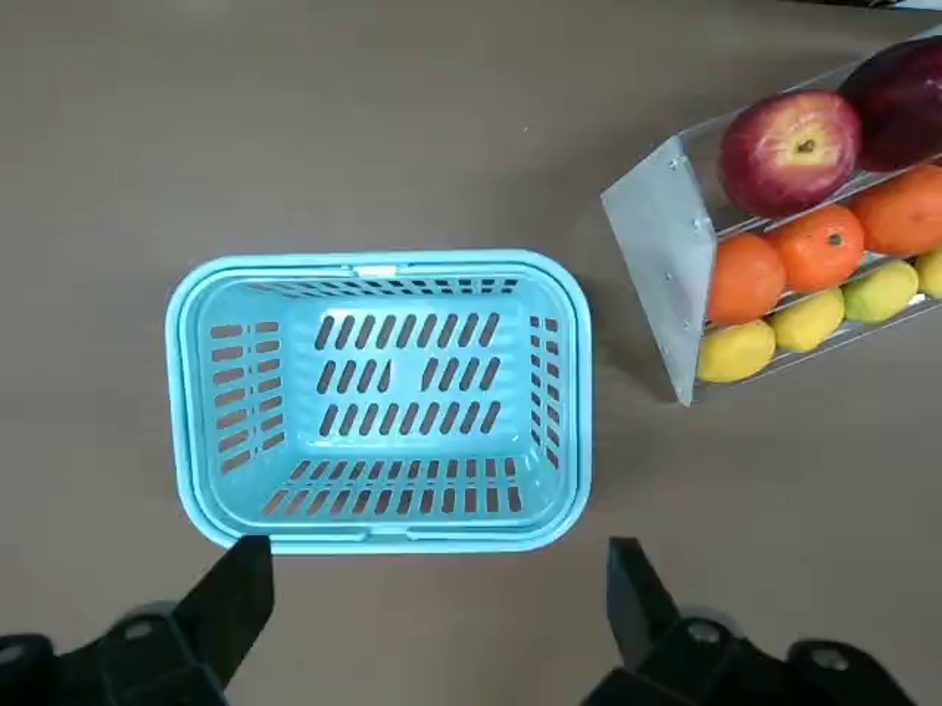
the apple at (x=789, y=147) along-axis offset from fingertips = 8 in
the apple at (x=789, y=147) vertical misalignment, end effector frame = up by 6 in
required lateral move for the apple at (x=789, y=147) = right
